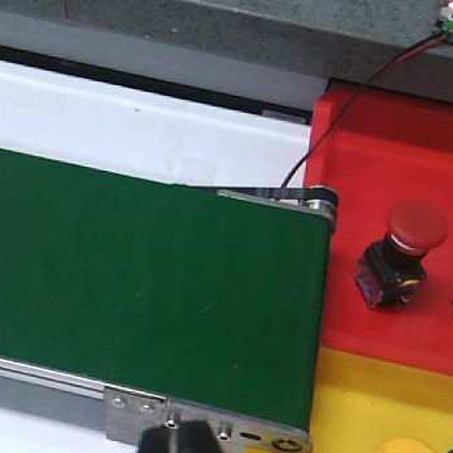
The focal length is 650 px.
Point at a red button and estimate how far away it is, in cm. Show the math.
Location: (418, 223)
Endpoints: (388, 225), (447, 225)
Size in the image = 447 − 388 = 59 px
True size ≈ 3.7 cm
Depth = focal length × true size ÷ size in the image = 650 × 3.7 ÷ 59 = 40.8 cm
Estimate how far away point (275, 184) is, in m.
0.526
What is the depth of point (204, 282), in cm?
38.4
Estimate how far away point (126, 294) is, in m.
0.376
